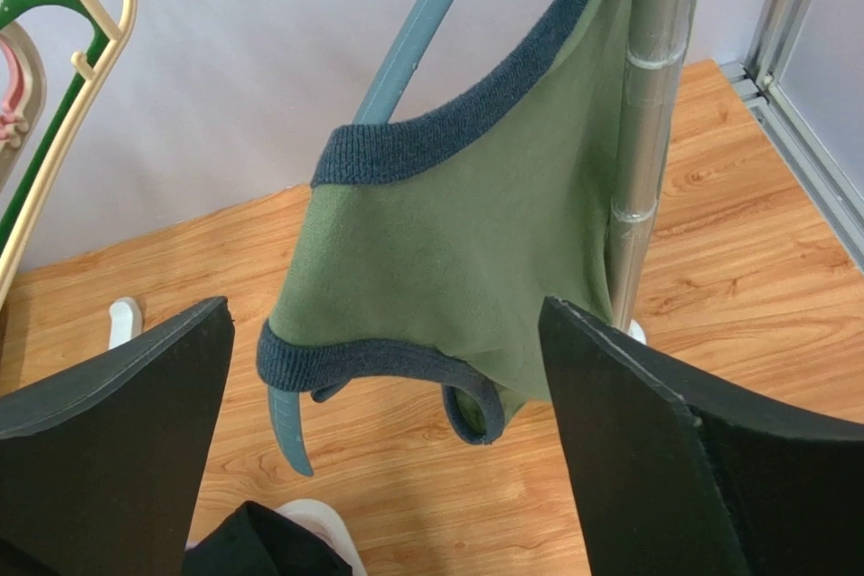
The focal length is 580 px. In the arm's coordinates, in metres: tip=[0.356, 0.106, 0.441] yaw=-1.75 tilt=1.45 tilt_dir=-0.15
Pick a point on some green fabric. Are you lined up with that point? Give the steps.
Green fabric: at (427, 231)
Where the gripper would land if lowered vertically: (526, 525)
Offset right in the picture ≈ 0.011 m, ignoring height (the point only appears left of the landing spot because of the viewpoint)
Offset up in the picture ≈ 0.031 m
Picture right, in the arm's axes = (cos(yaw), sin(yaw)) = (cos(-1.75), sin(-1.75)) = (-0.178, -0.984)
Picture up, in the arm's axes = (-sin(yaw), cos(yaw)) = (0.984, -0.178)
Move = offset right × picture right + offset up × picture up = 0.011 × (-0.178, -0.984) + 0.031 × (0.984, -0.178) = (0.029, -0.016) m
Goal = tip + move = (0.356, 0.106) + (0.029, -0.016) = (0.385, 0.090) m
Distance to move = √(0.029² + (-0.016)²) = 0.033 m
Lined up (within 0.02 m)? 0.033 ≥ 0.02, so no
